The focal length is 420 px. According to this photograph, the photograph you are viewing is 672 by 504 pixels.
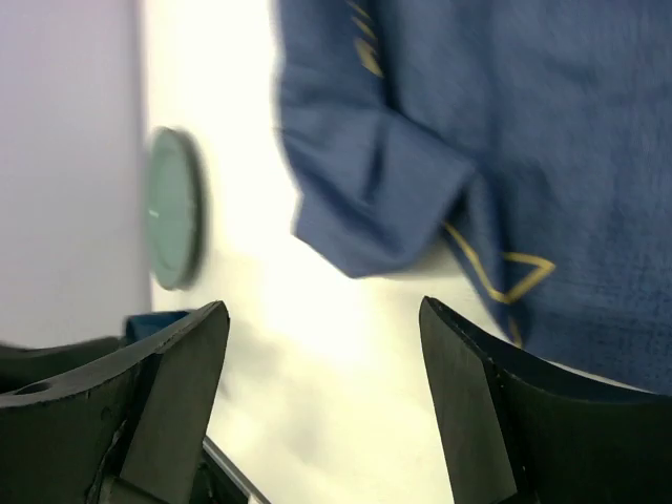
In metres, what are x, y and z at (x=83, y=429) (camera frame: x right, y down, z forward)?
(-0.040, 0.028, 0.065)

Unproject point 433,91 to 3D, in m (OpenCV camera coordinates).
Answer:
(0.051, -0.088, 0.223)

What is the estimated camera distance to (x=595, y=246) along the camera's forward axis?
0.17 meters

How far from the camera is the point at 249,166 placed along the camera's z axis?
0.41m

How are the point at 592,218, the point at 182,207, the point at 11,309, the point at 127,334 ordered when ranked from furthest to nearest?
the point at 11,309 → the point at 182,207 → the point at 127,334 → the point at 592,218

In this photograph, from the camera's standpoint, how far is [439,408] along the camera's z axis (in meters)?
0.12

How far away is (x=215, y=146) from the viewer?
469 millimetres

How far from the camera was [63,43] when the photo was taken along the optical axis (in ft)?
2.08

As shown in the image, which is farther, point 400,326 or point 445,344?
point 400,326

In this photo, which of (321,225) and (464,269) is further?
(321,225)

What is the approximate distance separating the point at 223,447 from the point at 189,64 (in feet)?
1.57

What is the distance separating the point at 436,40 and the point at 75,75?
65.4 cm

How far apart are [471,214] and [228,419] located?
406mm

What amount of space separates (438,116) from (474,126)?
0.89 inches

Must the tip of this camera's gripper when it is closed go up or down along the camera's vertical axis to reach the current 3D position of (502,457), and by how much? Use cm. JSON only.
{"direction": "down", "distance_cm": 1.8}

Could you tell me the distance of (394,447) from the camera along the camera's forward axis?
27.3cm

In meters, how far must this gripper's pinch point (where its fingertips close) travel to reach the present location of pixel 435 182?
0.10

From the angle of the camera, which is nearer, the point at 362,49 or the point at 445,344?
the point at 445,344

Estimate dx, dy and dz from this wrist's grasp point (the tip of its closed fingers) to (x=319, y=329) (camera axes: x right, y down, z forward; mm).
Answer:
(-9, 39, 180)

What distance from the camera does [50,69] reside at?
0.63 m

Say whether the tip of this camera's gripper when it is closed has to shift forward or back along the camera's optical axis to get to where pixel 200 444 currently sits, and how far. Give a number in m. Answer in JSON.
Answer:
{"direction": "back", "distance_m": 0.030}

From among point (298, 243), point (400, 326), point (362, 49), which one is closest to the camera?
point (362, 49)

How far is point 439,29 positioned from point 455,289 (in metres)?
0.14

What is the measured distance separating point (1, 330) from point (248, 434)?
0.44 metres

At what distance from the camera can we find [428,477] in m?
0.25

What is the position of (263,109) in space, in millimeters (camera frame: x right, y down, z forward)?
(-69, -133, 379)

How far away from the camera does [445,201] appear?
0.20 m
